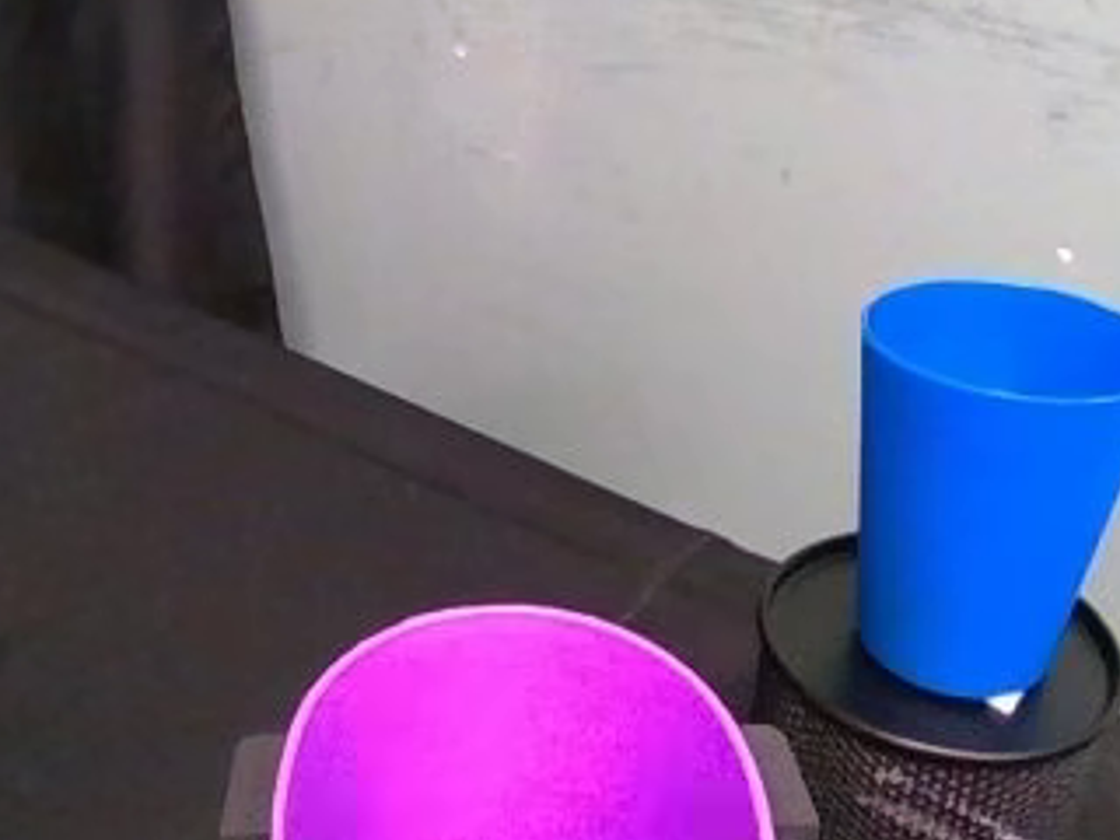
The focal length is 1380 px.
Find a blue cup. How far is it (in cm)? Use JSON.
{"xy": [967, 456], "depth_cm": 28.3}
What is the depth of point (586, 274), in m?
0.908
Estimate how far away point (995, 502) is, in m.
0.285
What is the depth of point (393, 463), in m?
0.587
